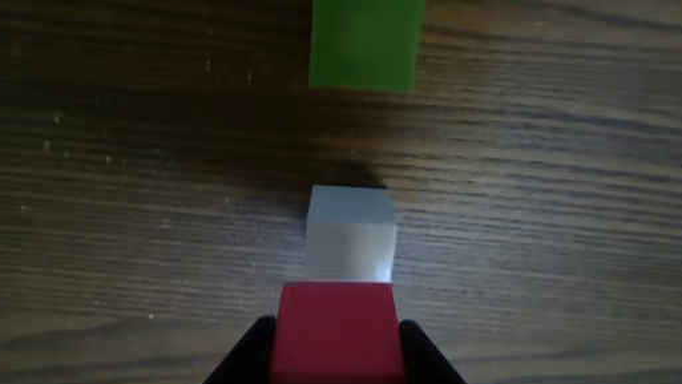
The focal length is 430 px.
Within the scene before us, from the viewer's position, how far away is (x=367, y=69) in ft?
0.342

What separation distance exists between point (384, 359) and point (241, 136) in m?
0.086

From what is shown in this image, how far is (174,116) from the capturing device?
136mm

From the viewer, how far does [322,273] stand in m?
0.126

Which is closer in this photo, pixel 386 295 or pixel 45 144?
pixel 386 295

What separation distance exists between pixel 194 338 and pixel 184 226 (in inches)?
1.96

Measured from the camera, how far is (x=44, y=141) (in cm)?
13.9

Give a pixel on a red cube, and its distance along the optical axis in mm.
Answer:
(339, 326), 87 mm

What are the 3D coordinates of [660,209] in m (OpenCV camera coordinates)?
(0.108, 0.006, 0.148)

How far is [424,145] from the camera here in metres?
0.139

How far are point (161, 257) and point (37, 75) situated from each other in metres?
0.071

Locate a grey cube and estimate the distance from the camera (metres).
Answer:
(351,231), 0.122 metres

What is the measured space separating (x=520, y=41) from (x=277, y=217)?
0.310 feet

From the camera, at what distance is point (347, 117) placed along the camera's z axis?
0.136 meters

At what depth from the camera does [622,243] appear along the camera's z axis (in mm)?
153

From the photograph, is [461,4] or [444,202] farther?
[444,202]

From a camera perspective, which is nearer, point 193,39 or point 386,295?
point 386,295

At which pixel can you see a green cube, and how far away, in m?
(368, 31), 0.101 m

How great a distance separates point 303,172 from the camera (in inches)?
5.62

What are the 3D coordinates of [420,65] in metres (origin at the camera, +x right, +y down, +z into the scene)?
(0.024, -0.038, 0.130)
